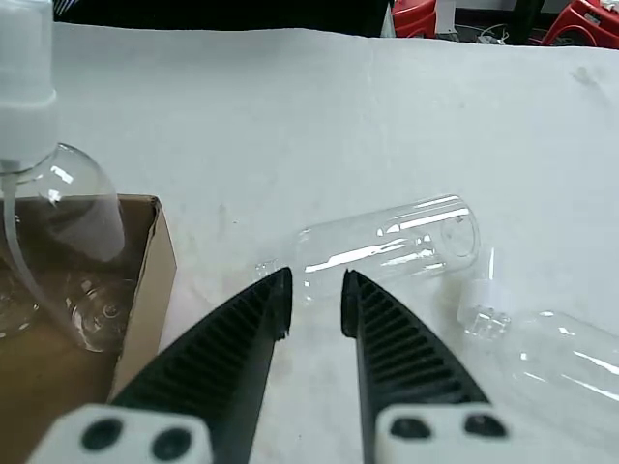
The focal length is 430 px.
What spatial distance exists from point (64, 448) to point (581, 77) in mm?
436

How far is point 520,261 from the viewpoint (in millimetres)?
245

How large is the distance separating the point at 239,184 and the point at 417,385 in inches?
8.07

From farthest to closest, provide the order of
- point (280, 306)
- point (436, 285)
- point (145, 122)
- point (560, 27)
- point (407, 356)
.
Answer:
1. point (560, 27)
2. point (145, 122)
3. point (436, 285)
4. point (280, 306)
5. point (407, 356)

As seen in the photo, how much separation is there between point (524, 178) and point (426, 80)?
0.393ft

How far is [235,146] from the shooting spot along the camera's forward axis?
0.292 metres

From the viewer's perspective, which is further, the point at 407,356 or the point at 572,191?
the point at 572,191

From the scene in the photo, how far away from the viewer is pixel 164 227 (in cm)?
20.1

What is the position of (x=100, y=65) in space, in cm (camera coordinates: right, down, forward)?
(-17.2, -13.1, 34.3)

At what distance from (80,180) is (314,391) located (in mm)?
128

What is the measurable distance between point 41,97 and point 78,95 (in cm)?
22.8

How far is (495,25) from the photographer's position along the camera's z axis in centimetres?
168.2

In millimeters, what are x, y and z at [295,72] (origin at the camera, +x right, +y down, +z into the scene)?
(-19, -128, 351)

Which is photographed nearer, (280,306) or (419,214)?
(280,306)

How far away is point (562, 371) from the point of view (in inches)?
8.16

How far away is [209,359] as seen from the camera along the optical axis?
0.315ft

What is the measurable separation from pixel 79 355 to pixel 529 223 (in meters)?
0.251

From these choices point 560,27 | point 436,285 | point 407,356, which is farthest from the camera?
point 560,27

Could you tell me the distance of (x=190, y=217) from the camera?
0.252m

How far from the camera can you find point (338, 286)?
0.751 ft

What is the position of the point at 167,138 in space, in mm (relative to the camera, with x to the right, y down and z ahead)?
(-102, -63, 293)

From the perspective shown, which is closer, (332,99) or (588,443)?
(588,443)

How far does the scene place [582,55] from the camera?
399 millimetres
